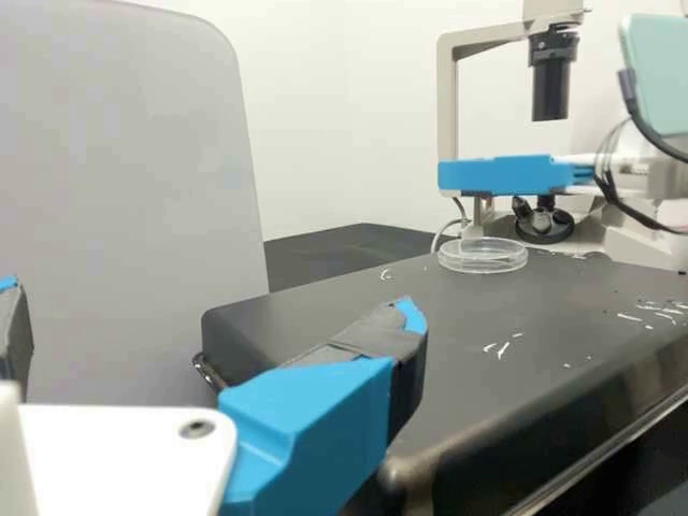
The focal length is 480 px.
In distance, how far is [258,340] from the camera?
306 mm

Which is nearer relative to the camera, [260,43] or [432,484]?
[432,484]

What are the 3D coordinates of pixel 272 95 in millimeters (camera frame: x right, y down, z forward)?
(-170, -404, 1185)

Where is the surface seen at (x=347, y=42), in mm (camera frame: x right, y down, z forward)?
(16, -576, 1283)

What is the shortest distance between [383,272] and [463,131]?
2.478 feet

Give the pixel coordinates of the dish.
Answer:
(484, 255)

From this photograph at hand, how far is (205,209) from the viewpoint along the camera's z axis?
1.284 feet

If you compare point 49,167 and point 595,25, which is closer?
point 49,167

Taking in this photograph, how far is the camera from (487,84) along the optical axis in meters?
1.019

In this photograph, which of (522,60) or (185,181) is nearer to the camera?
(185,181)

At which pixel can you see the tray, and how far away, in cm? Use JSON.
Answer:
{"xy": [516, 356], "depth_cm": 25.6}

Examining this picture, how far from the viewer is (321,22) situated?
1.242 m

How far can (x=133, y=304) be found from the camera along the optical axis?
365mm

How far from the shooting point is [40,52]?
0.312 meters

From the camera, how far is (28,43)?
30.7cm

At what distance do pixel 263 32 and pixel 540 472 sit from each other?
1166 mm

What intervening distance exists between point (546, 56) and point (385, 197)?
29.51 inches

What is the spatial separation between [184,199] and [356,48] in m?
1.027

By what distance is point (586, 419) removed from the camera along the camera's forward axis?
0.226 metres
